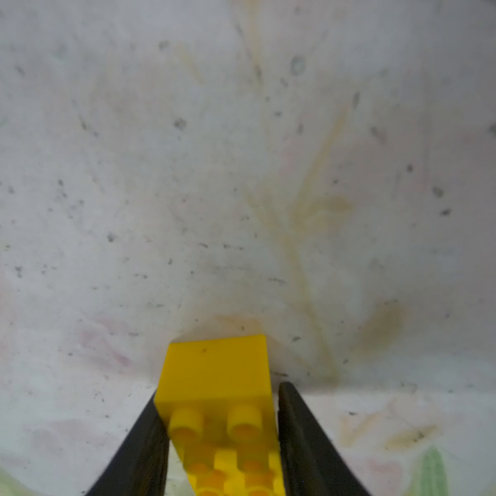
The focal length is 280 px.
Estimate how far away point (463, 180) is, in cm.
6.4
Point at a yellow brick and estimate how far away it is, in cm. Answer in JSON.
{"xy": [217, 369], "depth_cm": 8.1}
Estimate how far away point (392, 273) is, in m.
0.076
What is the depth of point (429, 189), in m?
0.065
